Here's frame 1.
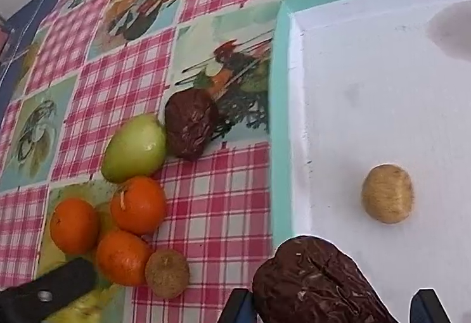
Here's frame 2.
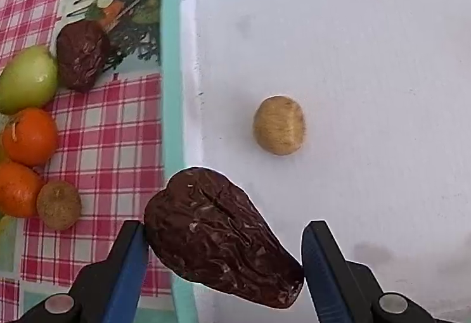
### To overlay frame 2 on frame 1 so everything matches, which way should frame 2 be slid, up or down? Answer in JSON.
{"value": "down"}

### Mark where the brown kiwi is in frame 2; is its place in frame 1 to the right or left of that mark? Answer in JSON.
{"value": "right"}

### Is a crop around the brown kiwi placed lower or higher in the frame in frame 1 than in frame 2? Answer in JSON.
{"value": "lower"}

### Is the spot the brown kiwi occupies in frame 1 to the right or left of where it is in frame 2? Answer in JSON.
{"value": "right"}

